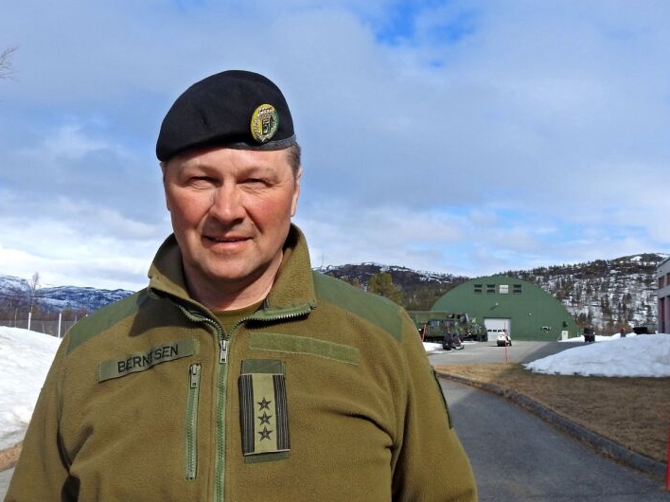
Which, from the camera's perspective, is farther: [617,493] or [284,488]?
[617,493]

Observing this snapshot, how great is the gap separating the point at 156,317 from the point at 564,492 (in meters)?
6.46

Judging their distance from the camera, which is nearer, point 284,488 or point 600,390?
point 284,488

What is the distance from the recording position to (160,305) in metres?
1.69

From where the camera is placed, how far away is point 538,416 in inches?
458

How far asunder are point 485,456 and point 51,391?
784cm

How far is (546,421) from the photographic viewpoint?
1107 cm

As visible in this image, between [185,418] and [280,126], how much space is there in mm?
775

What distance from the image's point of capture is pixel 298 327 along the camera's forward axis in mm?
1549

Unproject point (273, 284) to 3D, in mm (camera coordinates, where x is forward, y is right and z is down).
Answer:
(1603, -165, 92)

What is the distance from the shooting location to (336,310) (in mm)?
1604

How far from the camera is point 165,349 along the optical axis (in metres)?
1.54

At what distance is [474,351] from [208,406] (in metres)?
34.9

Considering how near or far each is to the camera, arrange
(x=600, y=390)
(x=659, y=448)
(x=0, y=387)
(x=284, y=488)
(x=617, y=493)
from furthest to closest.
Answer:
(x=600, y=390) → (x=0, y=387) → (x=659, y=448) → (x=617, y=493) → (x=284, y=488)

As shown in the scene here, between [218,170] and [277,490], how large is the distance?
0.79 metres

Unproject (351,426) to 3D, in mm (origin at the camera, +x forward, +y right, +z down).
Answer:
(1424, 41, 430)

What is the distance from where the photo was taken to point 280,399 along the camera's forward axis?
1.42 meters

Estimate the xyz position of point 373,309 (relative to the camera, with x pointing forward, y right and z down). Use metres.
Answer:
(1.65, 0.11, 0.16)

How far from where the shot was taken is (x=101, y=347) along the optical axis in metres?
1.65

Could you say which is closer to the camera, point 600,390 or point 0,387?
point 0,387

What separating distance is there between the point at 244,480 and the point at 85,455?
43 centimetres

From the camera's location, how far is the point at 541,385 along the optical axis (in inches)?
622

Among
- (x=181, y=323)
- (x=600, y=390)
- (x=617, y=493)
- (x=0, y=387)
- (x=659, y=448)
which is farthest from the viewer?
(x=600, y=390)
